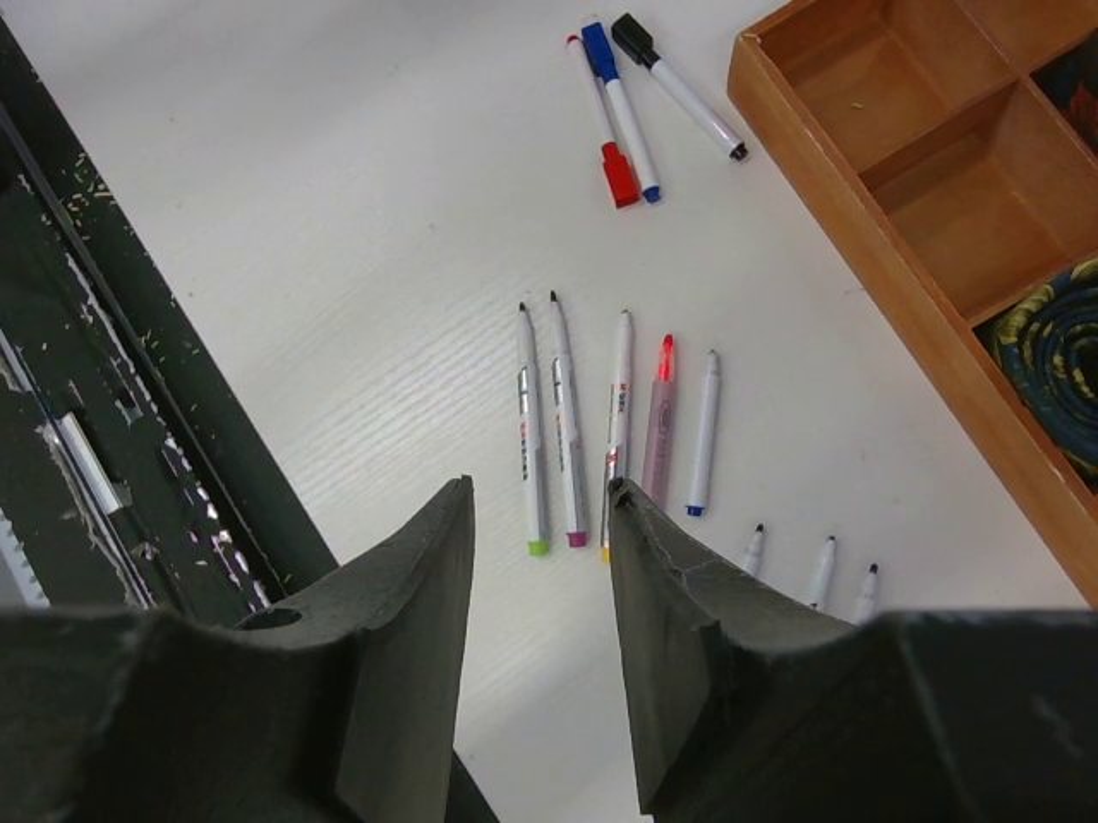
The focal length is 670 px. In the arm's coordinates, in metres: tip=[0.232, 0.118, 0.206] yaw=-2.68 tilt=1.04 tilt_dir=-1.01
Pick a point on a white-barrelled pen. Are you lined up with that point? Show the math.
White-barrelled pen: at (826, 564)
Spot straight below the gripper: (604, 502)
Gap right in the image ~ 0.106 m
Gap up in the image ~ -0.029 m
Image right, in the arm's axes = (cos(yaw), sin(yaw)) = (cos(-2.68), sin(-2.68)) = (-0.895, -0.445)
Image up, in the arm's axes = (-sin(yaw), cos(yaw)) = (0.445, -0.895)
Move = gap right * image right + gap up * image up = 0.106 * (-0.895, -0.445) + (-0.029) * (0.445, -0.895) = (-0.108, -0.021) m
Goal = tip + move = (0.232, 0.118) + (-0.108, -0.021) = (0.124, 0.097) m
Distance to move = sqrt((-0.108)**2 + (-0.021)**2) = 0.110 m
Lined up (within 0.02 m)? 0.110 >= 0.02, so no
